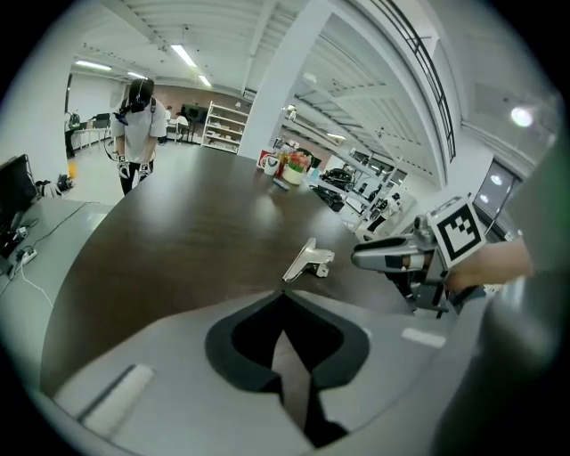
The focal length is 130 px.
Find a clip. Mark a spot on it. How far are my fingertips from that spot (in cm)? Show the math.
Where the fingertips would meet: at (290, 289), depth ≈ 11.0 cm
Clip: at (307, 261), depth ≈ 27.4 cm
Forward = object depth - fingertip depth = 27.4 - 11.0 = 16.4 cm
Right of the fingertips ≈ 4.7 cm
Down from the fingertips ≈ 1.7 cm
Straight-line distance = sqrt(forward^2 + right^2 + down^2) = sqrt(16.4^2 + 4.7^2 + 1.7^2) = 17.1 cm
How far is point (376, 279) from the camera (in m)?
0.349
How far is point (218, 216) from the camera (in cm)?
29.7
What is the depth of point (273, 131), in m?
0.946
